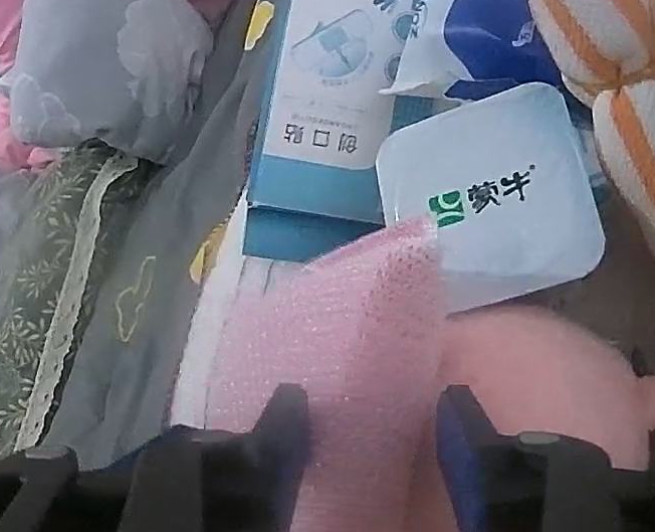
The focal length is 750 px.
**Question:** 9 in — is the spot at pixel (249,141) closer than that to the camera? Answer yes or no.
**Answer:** no

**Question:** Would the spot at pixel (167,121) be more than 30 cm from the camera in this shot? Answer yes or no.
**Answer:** yes

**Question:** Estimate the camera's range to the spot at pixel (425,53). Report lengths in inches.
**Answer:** 10

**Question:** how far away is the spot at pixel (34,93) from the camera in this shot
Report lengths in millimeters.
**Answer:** 594

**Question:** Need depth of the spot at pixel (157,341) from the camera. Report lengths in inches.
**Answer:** 17

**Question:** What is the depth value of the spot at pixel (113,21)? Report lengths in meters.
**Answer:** 0.58

